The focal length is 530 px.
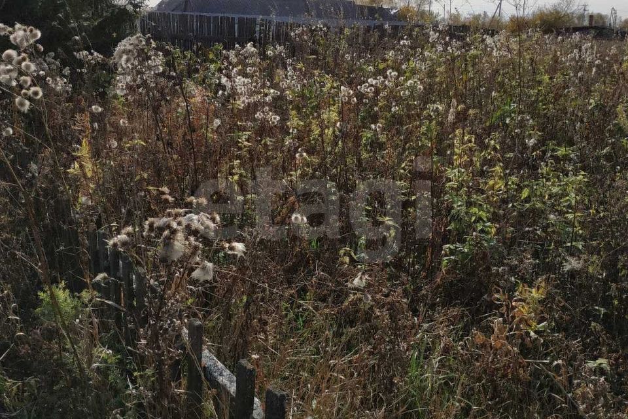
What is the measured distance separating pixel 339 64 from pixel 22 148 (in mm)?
3256

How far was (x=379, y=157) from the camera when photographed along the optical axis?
3.55m

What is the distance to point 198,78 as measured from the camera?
6812mm

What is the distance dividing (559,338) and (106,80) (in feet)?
20.2

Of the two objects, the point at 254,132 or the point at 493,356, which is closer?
the point at 493,356

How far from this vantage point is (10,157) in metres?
3.03

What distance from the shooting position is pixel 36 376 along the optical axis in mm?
2174

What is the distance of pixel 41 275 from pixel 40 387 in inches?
22.1

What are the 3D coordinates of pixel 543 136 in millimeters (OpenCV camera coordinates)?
(1977, -627, 4562)

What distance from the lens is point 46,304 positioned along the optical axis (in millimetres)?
2102

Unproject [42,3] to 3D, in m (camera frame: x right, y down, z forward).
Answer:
(-3.20, -2.42, 6.25)

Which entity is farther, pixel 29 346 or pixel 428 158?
pixel 428 158

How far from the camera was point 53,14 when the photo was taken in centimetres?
647

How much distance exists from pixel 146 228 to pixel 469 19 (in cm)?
773

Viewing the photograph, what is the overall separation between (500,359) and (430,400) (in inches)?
13.3

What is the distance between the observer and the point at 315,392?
226 centimetres

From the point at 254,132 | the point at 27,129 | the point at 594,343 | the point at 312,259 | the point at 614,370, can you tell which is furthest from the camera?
the point at 27,129

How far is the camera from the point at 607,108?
4461 mm

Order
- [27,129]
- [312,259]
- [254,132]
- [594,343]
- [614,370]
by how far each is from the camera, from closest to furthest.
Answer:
[614,370] → [594,343] → [312,259] → [254,132] → [27,129]

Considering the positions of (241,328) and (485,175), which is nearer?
(241,328)

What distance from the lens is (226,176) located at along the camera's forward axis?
11.4 ft

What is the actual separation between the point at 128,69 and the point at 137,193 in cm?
122

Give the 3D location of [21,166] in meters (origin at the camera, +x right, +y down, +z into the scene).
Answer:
(-1.98, -0.29, 3.59)
